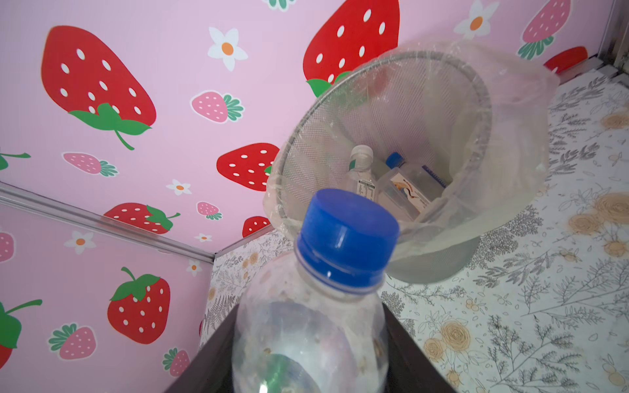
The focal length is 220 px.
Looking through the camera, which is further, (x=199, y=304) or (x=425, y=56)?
(x=199, y=304)

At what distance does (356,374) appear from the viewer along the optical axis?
6.5 cm

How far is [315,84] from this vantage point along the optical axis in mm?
424

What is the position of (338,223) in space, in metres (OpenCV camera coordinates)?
(0.008, 0.009, 0.063)

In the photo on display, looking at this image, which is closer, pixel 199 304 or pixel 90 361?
pixel 90 361

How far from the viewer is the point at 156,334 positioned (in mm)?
677

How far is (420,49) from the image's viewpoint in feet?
0.881

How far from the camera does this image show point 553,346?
11.41 inches

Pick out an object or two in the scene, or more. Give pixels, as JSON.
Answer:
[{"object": "blue-capped bottle", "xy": [312, 327]}, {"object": "clear liner", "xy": [510, 143]}]

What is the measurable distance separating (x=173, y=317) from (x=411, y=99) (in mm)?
894

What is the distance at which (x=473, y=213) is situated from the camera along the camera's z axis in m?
0.154

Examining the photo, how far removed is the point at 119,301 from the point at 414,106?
0.880m

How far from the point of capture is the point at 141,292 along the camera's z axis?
0.688m

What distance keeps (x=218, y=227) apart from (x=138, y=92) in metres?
0.463

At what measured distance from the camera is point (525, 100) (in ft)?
0.551

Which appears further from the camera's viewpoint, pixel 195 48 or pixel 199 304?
pixel 199 304

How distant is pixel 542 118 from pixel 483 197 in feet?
0.235

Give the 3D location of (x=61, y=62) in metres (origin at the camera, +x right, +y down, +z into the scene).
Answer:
(-0.413, -0.201, 0.364)
